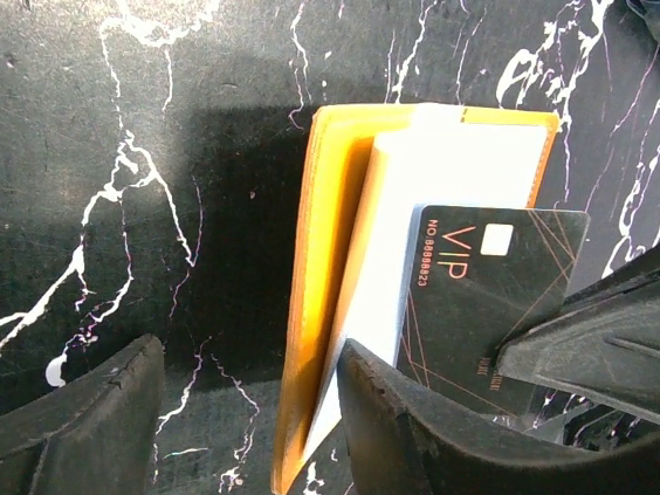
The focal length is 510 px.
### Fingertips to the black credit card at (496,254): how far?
Around 92 millimeters

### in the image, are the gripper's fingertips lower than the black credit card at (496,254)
Yes

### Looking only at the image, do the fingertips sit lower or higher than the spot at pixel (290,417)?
Higher

